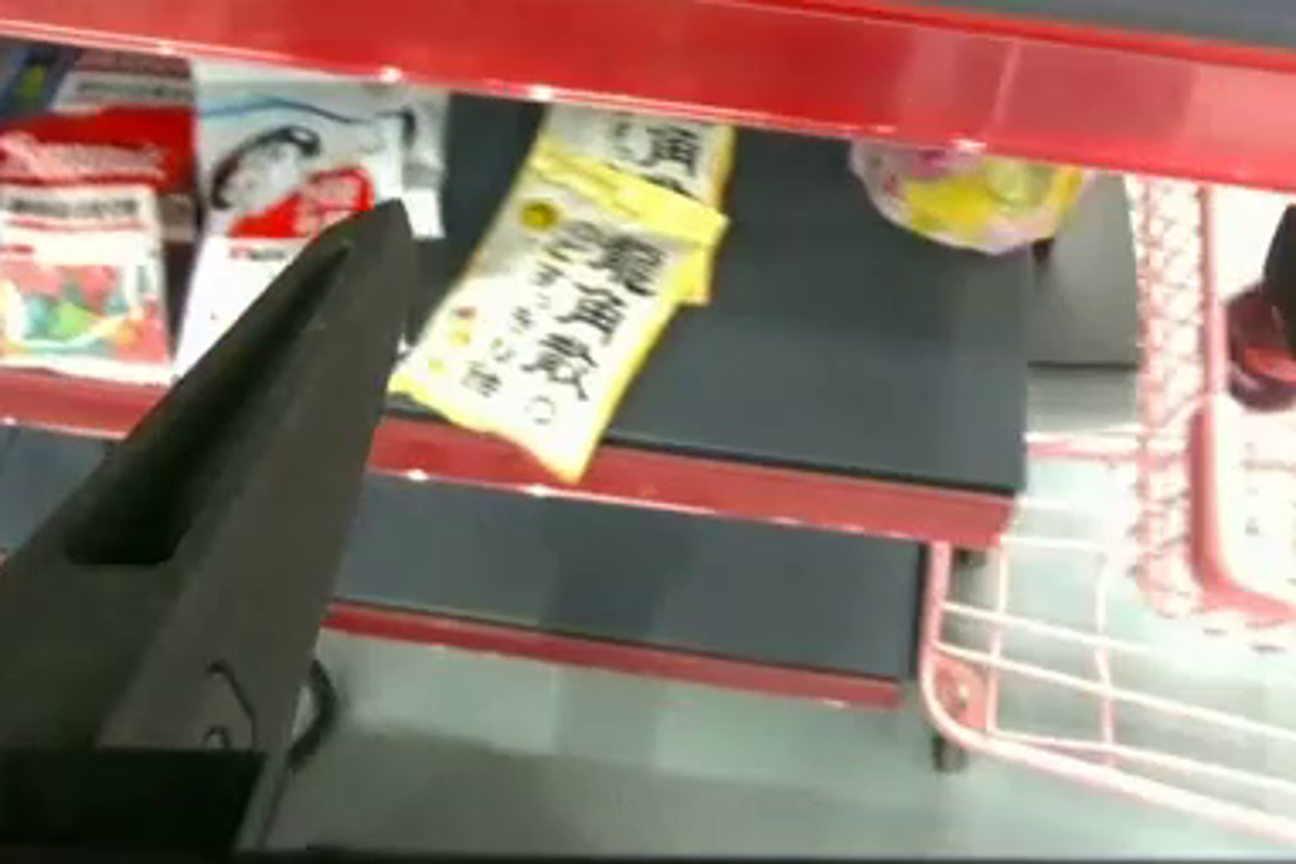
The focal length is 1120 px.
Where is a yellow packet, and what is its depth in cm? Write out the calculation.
Location: (545, 324)
Endpoints: (484, 430), (631, 176)
Size in the image = sqrt((631 - 484)^2 + (430 - 176)^2) = 293 px
Actual size ≈ 18.4 cm
Distance from the camera = focal length * actual size / size in the image = 1120 * 18.4 / 293 = 70.3 cm
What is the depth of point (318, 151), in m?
0.683
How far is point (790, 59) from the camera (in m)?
0.295
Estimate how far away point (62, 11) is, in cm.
30.8
